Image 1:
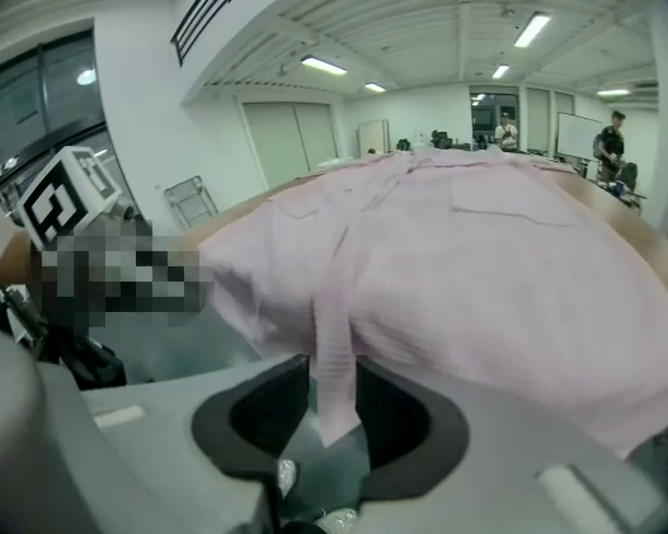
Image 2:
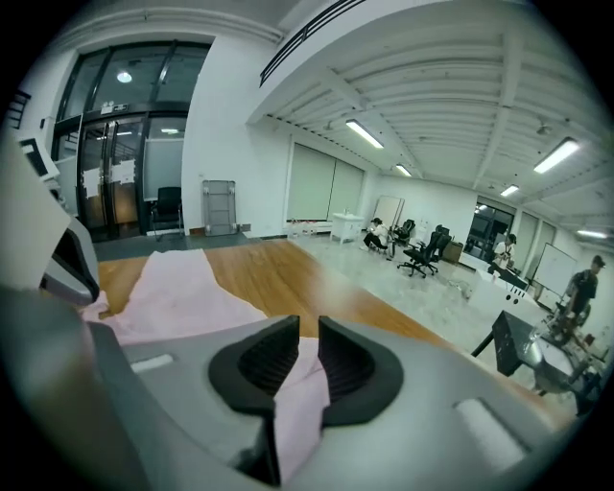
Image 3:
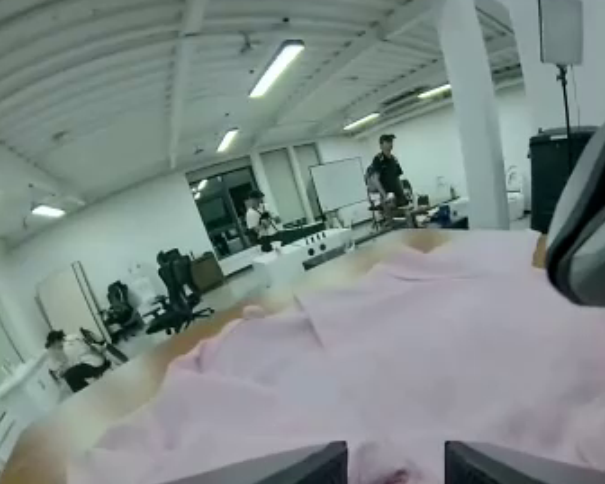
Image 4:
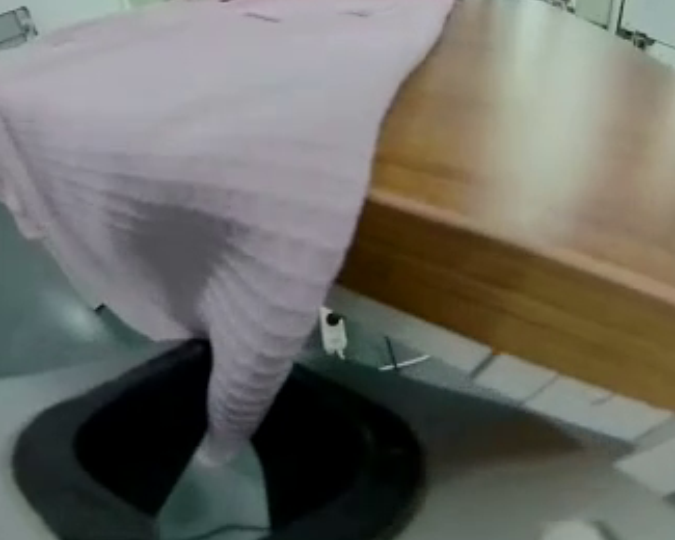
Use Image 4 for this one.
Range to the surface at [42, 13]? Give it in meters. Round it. approx. 1.5 m
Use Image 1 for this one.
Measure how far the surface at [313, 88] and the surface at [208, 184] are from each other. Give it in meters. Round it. approx. 4.0 m
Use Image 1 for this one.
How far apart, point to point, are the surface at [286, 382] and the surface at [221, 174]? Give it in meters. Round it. approx. 3.9 m
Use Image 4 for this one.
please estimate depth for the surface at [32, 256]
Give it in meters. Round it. approx. 0.9 m
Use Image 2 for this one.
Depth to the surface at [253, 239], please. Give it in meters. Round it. approx. 3.0 m
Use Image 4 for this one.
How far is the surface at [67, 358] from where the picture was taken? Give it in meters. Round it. approx. 0.7 m
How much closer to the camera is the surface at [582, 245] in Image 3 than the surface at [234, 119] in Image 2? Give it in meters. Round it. 2.1 m
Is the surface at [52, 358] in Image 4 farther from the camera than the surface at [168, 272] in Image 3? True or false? false
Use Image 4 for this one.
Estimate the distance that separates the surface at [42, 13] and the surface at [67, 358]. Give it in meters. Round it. approx. 3.5 m
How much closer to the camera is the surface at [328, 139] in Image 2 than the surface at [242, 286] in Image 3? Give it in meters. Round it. 1.8 m
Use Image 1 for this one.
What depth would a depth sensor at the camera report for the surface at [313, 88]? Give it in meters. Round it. approx. 4.0 m
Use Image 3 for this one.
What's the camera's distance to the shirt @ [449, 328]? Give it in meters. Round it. approx. 0.2 m
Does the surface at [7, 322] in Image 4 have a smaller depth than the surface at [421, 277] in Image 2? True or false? true
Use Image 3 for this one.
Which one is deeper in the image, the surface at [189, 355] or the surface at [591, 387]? the surface at [189, 355]
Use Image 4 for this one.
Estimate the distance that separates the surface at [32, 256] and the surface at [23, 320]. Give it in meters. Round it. approx. 0.4 m
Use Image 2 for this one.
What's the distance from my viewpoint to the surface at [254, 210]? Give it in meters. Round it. approx. 3.2 m
